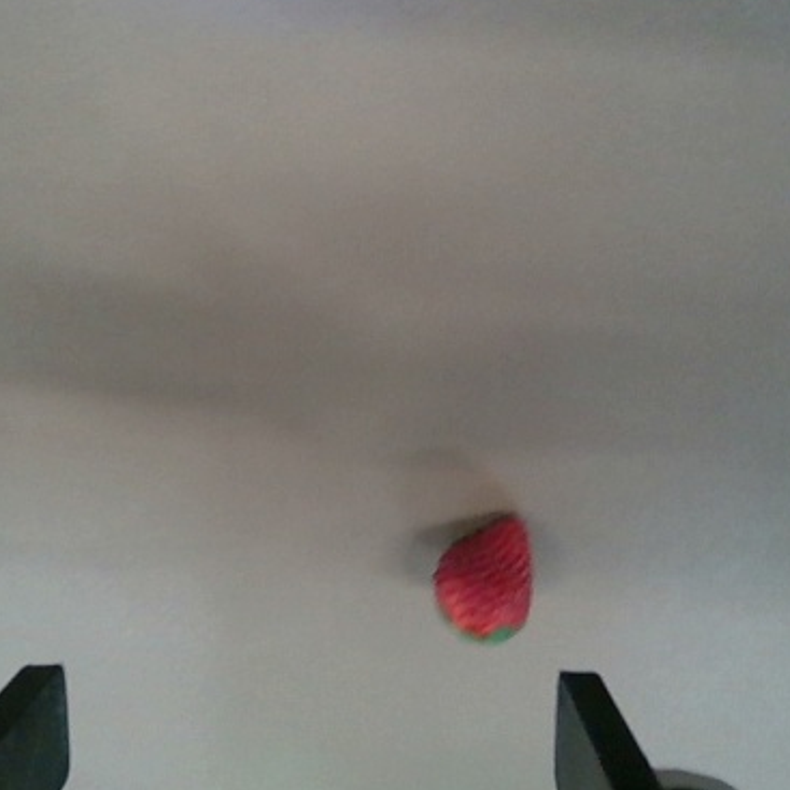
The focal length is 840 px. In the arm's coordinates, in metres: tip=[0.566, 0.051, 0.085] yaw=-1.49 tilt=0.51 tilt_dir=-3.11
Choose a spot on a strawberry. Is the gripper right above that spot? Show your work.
Strawberry: at (483, 577)
Spot straight below the gripper: (341, 409)
Error right in the image ≈ 0.042 m
Error up in the image ≈ -0.050 m
Image right, in the arm's axes = (cos(yaw), sin(yaw)) = (cos(-1.49), sin(-1.49)) = (0.081, -0.997)
Image up, in the arm's axes = (-sin(yaw), cos(yaw)) = (0.997, 0.081)
Move = error right × image right + error up × image up = 0.042 × (0.081, -0.997) + (-0.050) × (0.997, 0.081) = (-0.046, -0.046) m
Goal = tip + move = (0.566, 0.051) + (-0.046, -0.046) = (0.520, 0.005) m
Length of the move = √((-0.046)² + (-0.046)²) = 0.065 m
Lined up (within 0.02 m)? 0.065 ≥ 0.02, so no
